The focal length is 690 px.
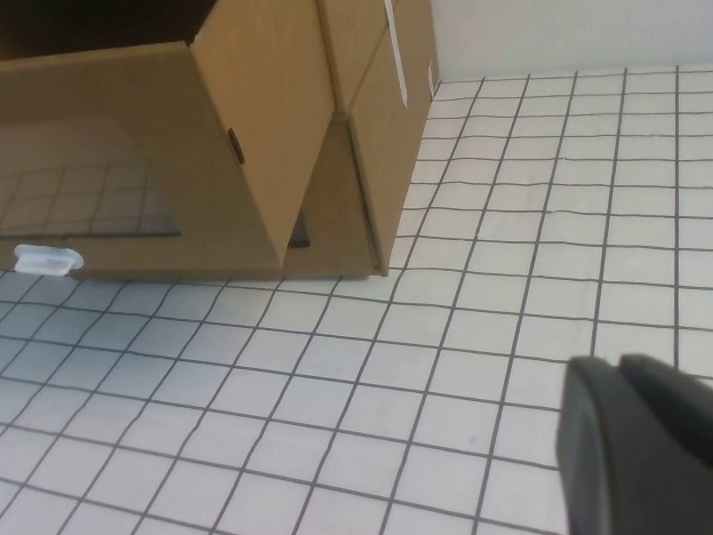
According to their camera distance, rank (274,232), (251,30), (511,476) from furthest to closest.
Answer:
(511,476) → (274,232) → (251,30)

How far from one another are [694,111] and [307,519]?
0.502 metres

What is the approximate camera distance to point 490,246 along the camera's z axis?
1.789 feet

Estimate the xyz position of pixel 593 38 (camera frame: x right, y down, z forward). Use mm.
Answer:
(241, -233, 714)

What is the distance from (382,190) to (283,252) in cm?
18.0

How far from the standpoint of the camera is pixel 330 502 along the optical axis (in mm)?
396

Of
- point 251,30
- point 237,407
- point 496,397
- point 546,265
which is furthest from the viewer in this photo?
point 546,265

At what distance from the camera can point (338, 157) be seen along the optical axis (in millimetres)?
472

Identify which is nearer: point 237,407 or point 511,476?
point 511,476

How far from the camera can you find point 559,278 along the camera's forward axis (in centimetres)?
50.1

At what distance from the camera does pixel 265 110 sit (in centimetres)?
34.2

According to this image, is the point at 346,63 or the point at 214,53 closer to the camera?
the point at 214,53

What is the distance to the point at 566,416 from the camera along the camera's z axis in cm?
11.5

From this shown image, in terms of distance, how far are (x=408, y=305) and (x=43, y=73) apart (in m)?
0.293

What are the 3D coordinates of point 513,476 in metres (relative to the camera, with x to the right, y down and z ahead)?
(0.087, 0.116, 0.386)

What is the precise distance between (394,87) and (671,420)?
20.09 inches

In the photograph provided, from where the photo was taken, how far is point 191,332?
538mm

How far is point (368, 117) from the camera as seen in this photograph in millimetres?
492

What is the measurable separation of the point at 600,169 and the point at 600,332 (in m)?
0.195

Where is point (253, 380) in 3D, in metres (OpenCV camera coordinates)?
(-0.073, 0.079, 0.483)

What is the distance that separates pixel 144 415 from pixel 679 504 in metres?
0.453

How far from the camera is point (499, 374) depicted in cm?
44.4
